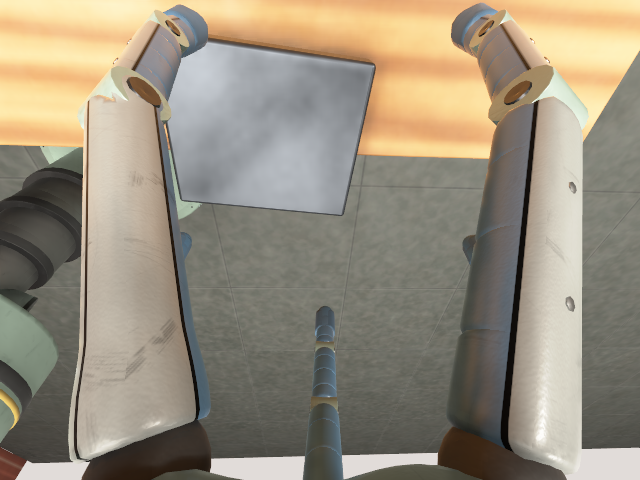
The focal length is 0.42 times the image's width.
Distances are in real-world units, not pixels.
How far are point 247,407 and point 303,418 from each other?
53.7 centimetres

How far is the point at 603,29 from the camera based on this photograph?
180 millimetres

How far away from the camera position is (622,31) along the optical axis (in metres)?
0.18

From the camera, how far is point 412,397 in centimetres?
239.0

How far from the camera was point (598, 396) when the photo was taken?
2500 millimetres

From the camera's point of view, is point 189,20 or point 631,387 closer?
point 189,20

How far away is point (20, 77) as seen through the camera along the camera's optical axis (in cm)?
18.6

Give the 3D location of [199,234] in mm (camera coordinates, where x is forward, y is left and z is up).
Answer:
(1264, 530, 24)

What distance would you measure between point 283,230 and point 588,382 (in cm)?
282.1

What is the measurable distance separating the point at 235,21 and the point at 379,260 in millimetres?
1293

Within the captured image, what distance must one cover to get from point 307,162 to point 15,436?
13.600 ft

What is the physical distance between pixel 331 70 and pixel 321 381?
180 millimetres

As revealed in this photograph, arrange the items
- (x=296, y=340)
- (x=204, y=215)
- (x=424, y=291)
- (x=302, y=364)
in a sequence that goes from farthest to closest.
(x=302, y=364), (x=296, y=340), (x=424, y=291), (x=204, y=215)

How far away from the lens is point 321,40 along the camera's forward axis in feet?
0.59

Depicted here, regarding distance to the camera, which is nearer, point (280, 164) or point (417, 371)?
point (280, 164)

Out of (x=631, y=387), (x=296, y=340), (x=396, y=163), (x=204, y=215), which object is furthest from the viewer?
(x=631, y=387)

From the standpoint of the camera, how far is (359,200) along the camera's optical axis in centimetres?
118.2

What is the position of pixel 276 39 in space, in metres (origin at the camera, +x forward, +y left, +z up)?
(0.178, 0.027, 0.124)

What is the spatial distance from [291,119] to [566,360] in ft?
0.60

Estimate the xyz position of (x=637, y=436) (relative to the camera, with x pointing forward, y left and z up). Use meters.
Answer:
(3.225, -3.564, -2.206)

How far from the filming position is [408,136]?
219 millimetres

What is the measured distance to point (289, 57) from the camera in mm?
166
